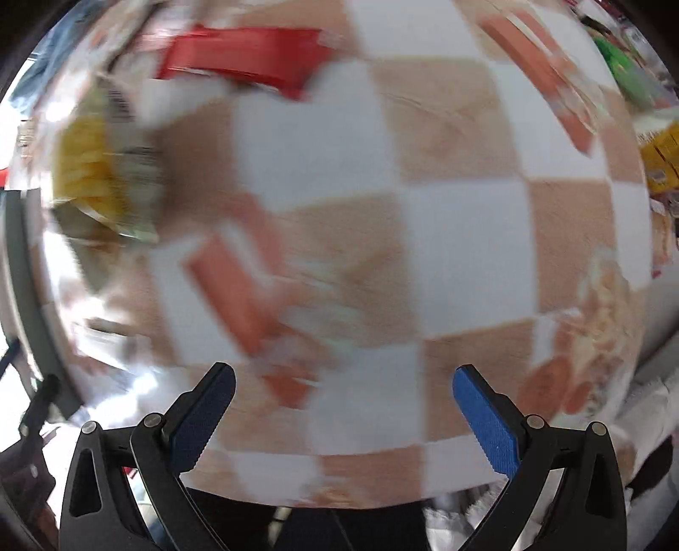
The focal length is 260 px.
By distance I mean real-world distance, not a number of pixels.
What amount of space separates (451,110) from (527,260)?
0.095 metres

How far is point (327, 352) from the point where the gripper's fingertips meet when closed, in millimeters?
19

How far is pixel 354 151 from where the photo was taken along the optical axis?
4.72 inches

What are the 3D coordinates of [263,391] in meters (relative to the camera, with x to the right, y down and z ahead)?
(-0.049, 0.067, 0.157)

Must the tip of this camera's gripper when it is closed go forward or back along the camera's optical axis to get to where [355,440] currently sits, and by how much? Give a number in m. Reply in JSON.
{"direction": "forward", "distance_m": 0.030}

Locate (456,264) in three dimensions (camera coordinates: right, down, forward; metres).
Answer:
(0.063, -0.013, 0.128)

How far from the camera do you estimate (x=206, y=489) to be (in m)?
0.198

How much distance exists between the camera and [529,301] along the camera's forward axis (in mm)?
128

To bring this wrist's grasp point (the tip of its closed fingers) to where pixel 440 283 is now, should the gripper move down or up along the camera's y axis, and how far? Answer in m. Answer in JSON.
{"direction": "up", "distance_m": 0.040}

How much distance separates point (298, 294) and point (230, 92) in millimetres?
133

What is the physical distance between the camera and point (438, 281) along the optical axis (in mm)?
131

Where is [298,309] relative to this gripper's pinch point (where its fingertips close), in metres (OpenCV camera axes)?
(-0.023, -0.026, 0.013)

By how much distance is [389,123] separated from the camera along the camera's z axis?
114 millimetres

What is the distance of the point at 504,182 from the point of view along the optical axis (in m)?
0.114

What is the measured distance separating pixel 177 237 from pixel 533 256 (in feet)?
0.710

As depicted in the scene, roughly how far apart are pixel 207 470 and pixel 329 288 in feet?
0.736

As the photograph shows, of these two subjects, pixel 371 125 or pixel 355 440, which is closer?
pixel 371 125

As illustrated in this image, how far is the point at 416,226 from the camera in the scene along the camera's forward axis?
126 millimetres

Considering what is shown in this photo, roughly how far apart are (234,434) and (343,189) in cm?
18.9

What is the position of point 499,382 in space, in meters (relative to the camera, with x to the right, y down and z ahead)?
(0.106, 0.062, 0.141)

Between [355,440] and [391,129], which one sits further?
[355,440]

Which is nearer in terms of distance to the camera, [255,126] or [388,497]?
[255,126]

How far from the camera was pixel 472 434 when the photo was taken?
0.152 metres

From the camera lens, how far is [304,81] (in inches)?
4.31

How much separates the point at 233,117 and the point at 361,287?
0.125 m
